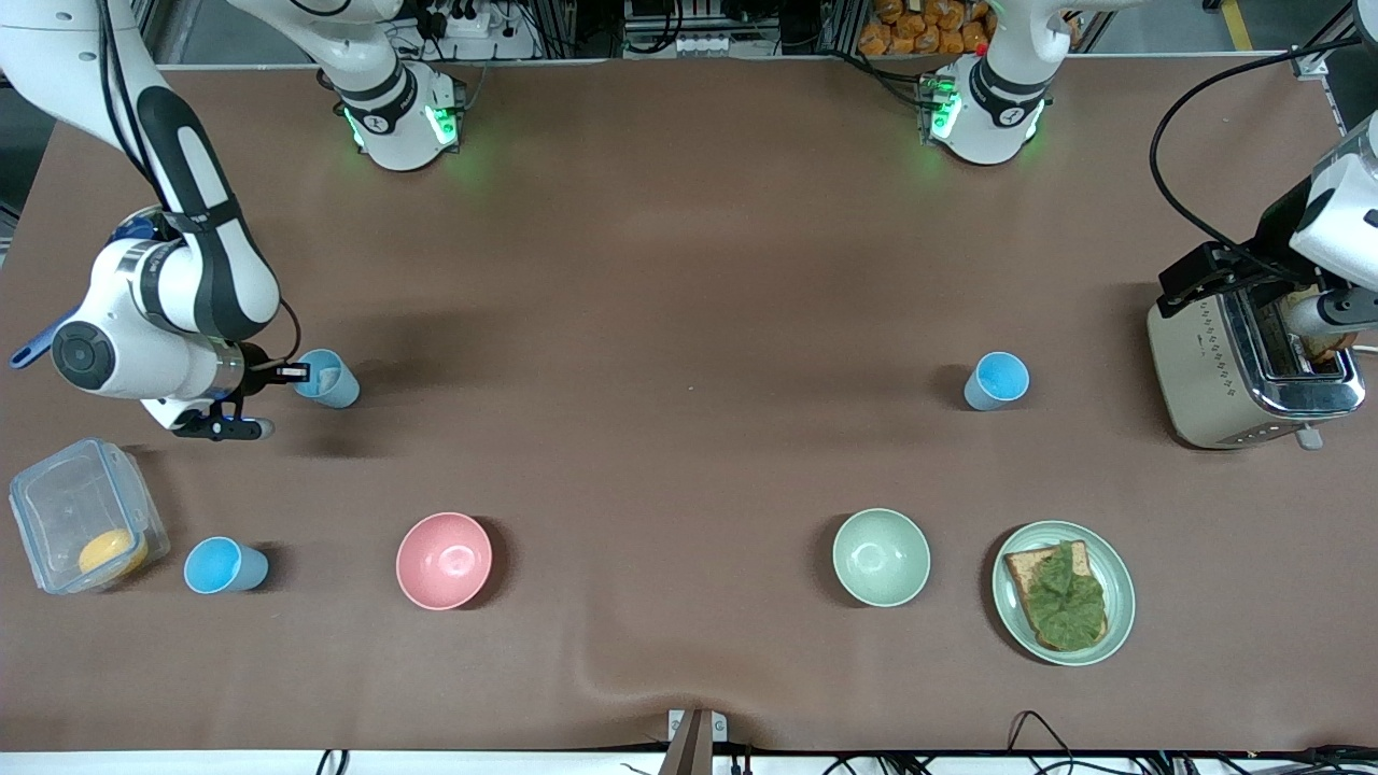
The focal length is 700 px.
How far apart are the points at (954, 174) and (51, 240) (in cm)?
161.3
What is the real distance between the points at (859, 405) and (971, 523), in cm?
23.9
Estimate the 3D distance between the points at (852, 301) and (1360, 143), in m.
0.718
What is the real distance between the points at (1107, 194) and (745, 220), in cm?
63.9
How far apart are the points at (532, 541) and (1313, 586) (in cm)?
112.7
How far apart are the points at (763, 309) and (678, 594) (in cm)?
47.8
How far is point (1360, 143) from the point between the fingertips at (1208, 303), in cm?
21.8
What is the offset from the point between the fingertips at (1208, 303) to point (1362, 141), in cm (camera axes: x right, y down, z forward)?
-4.3, -8.5, -19.8
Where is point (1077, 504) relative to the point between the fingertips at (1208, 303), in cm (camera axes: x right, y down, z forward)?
8.4, 25.5, 37.9
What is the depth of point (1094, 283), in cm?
117.7
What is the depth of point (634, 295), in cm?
118.4
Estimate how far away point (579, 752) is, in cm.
95.8
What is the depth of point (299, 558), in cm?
104.8
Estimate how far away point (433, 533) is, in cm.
103.5
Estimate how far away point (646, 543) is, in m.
1.044
